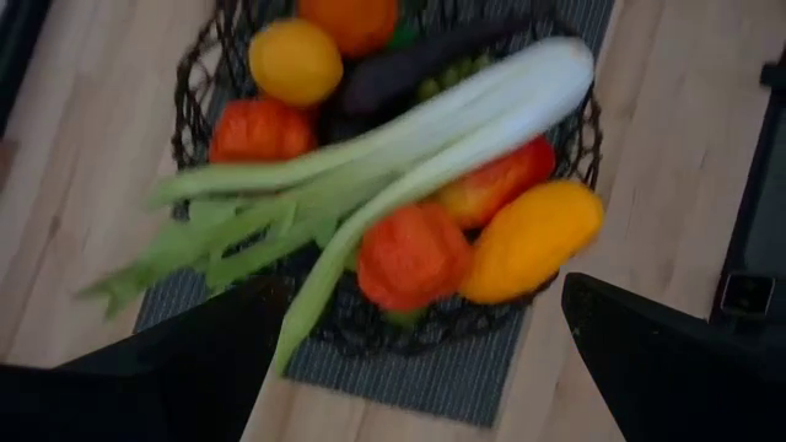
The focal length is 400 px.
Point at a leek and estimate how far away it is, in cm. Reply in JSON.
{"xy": [405, 147], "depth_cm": 26.1}
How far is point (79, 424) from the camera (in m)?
0.044
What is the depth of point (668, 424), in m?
0.074
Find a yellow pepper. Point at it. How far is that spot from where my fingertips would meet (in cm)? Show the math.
Where the fingertips would meet: pixel (432, 295), depth: about 11.0 cm
Yellow pepper: pixel (531, 240), depth: about 26.3 cm
Ahead = object depth - fingertip depth = 26.3 - 11.0 = 15.3 cm
Right of the fingertips: about 7.9 cm
Down from the fingertips: about -0.9 cm
Total distance = sqrt(ahead^2 + right^2 + down^2) = sqrt(15.3^2 + 7.9^2 + (-0.9)^2) = 17.2 cm
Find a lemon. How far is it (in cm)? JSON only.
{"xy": [296, 62], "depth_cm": 25.7}
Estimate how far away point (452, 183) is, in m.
0.281
